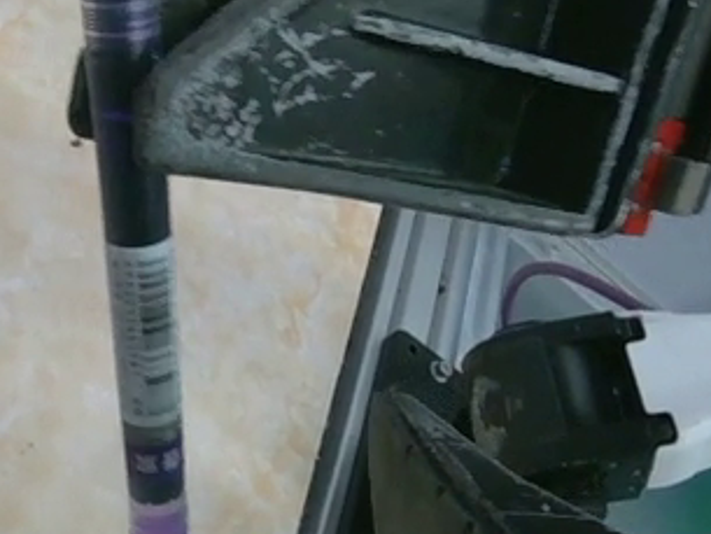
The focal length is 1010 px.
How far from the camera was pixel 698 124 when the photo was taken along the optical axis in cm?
17.2

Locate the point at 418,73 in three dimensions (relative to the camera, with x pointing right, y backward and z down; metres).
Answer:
(0.008, -0.150, -0.028)

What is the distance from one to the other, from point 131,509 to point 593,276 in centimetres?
63.5

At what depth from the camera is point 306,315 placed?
56.9cm

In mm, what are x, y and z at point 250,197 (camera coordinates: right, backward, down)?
(-62, -582, -40)

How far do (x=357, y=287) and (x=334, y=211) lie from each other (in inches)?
2.05

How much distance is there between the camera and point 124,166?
0.127m

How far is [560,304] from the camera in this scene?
0.748 m

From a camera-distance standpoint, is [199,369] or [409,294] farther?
[409,294]

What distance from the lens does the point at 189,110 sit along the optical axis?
12.3cm

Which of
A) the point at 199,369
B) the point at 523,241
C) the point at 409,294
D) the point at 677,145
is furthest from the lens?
the point at 523,241

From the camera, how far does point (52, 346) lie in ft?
1.448

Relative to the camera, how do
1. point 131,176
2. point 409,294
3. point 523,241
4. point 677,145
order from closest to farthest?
point 131,176 → point 677,145 → point 409,294 → point 523,241

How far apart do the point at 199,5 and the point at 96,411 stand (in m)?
0.336

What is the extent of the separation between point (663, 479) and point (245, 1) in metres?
0.380

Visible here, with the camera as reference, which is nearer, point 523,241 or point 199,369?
point 199,369

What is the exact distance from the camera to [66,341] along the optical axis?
1.469ft

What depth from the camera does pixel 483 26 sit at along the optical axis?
0.511ft

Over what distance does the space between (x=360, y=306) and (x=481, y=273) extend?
0.399ft

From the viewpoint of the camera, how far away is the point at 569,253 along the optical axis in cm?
79.4

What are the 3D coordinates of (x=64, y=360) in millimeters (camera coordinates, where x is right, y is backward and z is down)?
(-132, -442, 42)

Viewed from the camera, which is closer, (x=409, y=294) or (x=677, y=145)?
(x=677, y=145)

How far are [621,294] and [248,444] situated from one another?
37.6 cm
